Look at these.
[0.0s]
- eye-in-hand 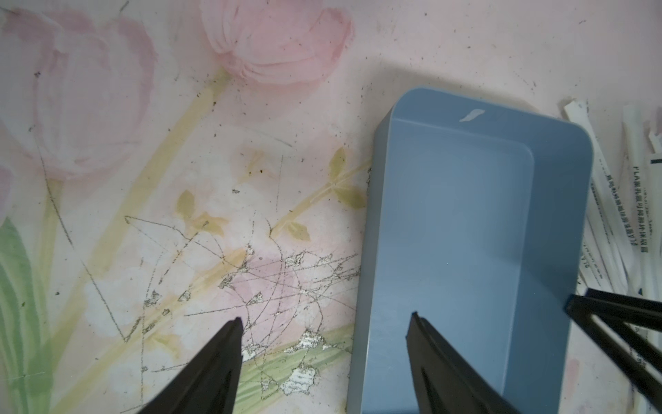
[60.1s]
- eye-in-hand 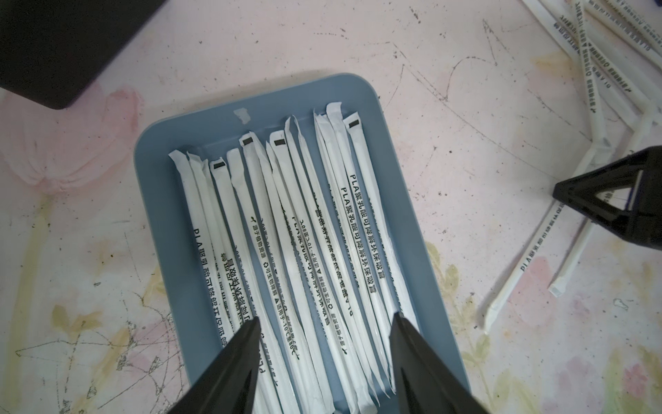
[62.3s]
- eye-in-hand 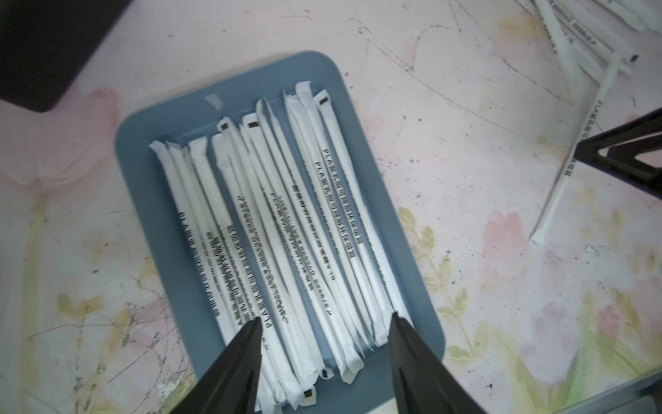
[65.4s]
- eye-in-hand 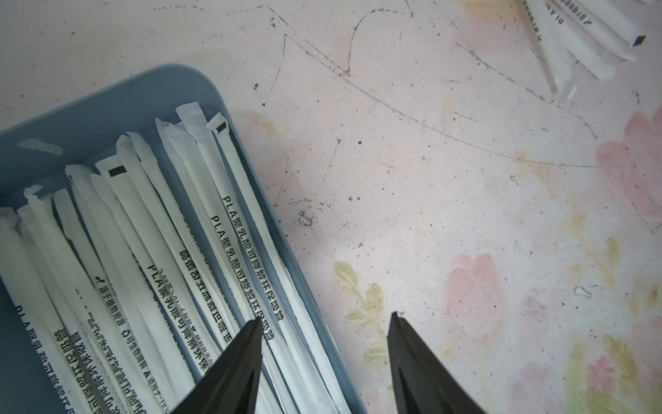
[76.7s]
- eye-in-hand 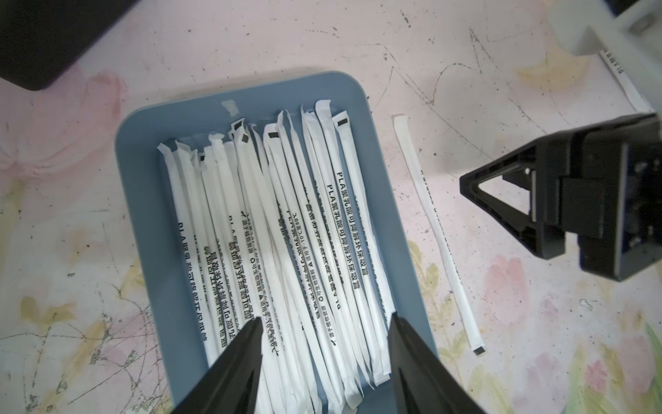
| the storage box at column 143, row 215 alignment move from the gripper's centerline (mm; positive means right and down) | (-131, -6) |
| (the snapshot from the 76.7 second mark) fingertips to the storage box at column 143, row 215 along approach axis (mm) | 81 |
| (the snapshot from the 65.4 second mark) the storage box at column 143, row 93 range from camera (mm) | 136 |
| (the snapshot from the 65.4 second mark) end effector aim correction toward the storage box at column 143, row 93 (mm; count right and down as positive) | (-107, -80) |
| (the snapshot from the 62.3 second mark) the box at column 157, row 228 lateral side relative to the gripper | left |
